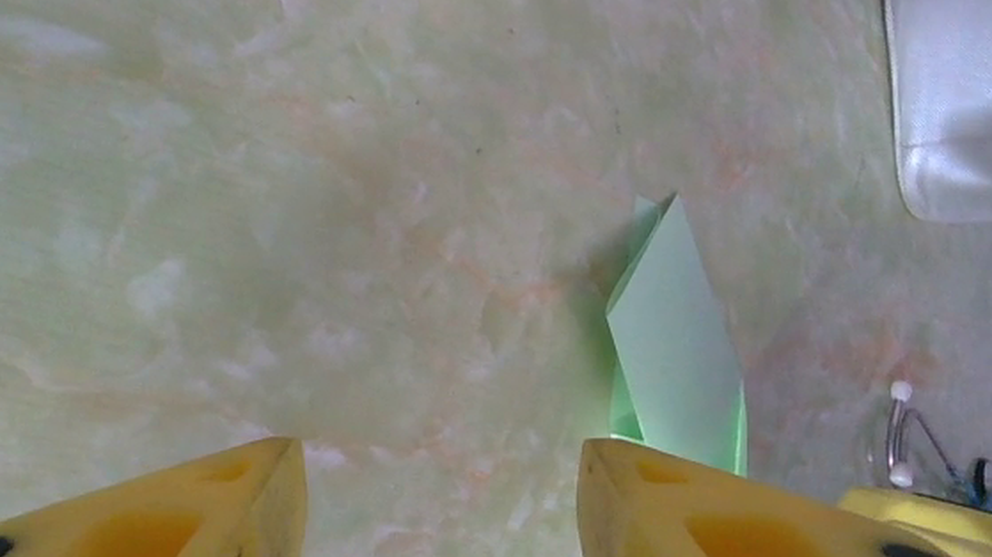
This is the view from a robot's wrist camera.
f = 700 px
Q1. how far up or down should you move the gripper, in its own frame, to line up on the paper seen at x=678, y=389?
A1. down 12.6 centimeters

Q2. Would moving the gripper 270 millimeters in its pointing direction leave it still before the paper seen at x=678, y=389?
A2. no

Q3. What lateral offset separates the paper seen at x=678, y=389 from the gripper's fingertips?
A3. right 9.5 centimeters

